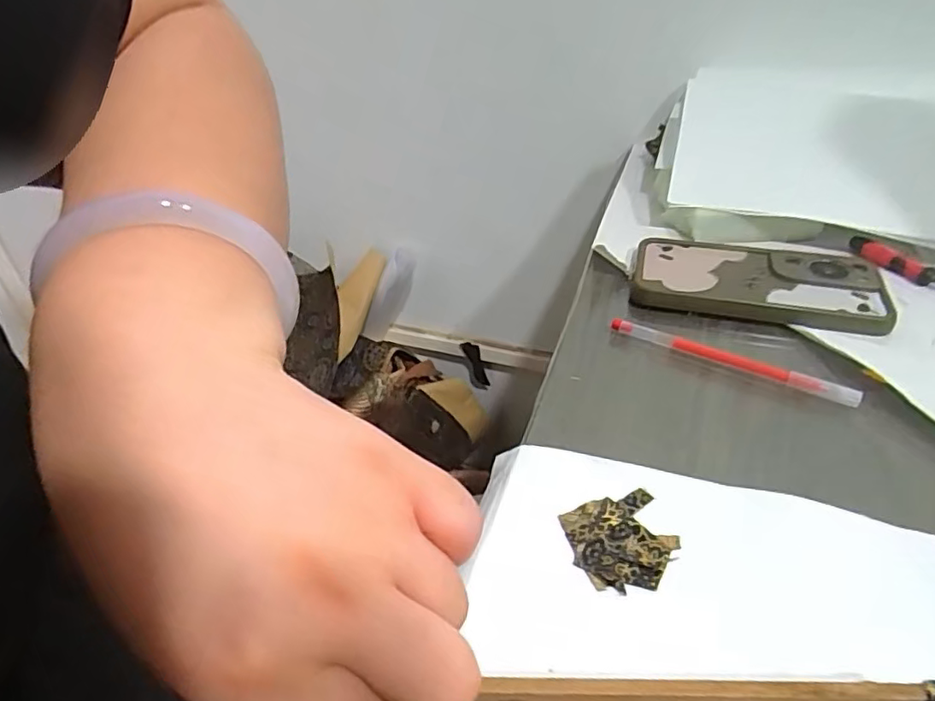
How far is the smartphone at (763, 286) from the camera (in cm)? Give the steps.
Edges: (632, 271), (893, 302)
Actual span across the line of sight ≈ 18.5 cm
Apparent span = sqrt((893 - 632)^2 + (302 - 271)^2) = 263 px
Focal length ≈ 590 px
Depth = focal length * actual span / apparent span = 590 * 18.5 / 263 = 41.5 cm
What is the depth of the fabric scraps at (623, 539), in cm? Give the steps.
Edges: (581, 569), (677, 536)
Actual span across the line of sight ≈ 4.6 cm
Apparent span = sqrt((677 - 581)^2 + (569 - 536)^2) = 102 px
Depth = focal length * actual span / apparent span = 590 * 4.6 / 102 = 26.6 cm
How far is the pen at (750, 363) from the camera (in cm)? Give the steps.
Edges: (610, 323), (861, 400)
Actual span across the line of sight ≈ 16.0 cm
Apparent span = sqrt((861 - 610)^2 + (400 - 323)^2) = 263 px
Depth = focal length * actual span / apparent span = 590 * 16.0 / 263 = 35.9 cm
